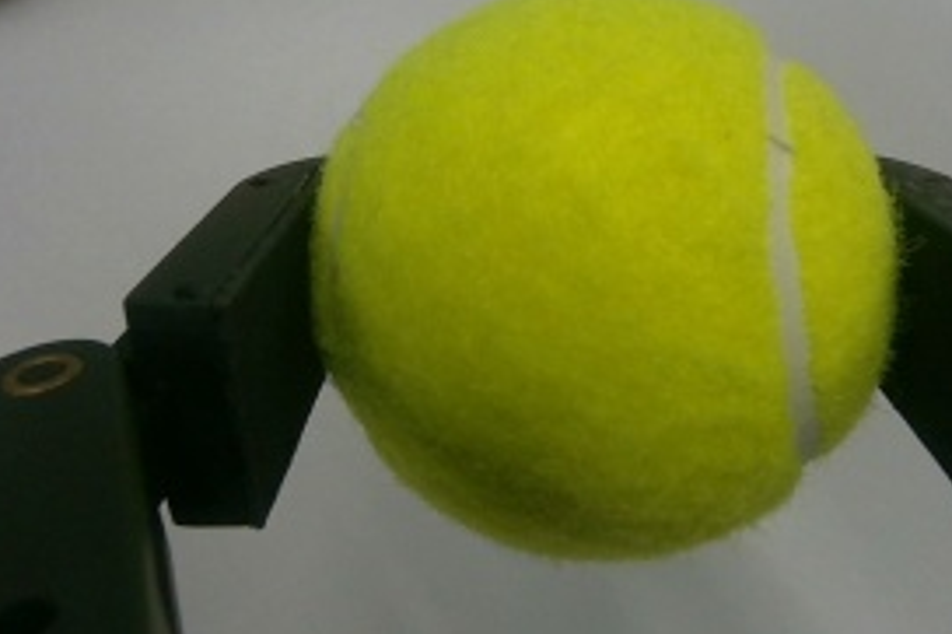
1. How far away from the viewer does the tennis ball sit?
About 7 centimeters.
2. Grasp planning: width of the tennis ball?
About 6 centimeters.
